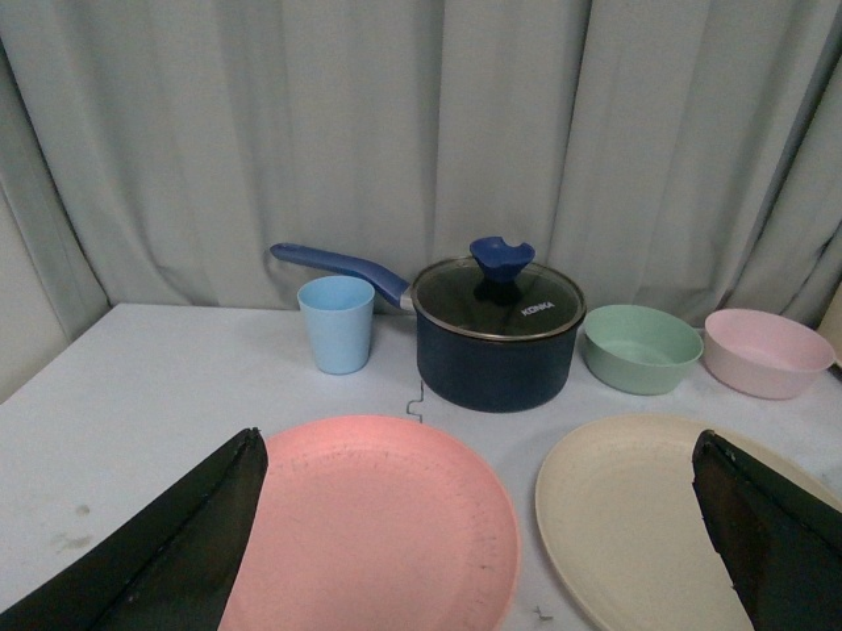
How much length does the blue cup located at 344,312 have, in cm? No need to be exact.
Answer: Estimated 10 centimetres.
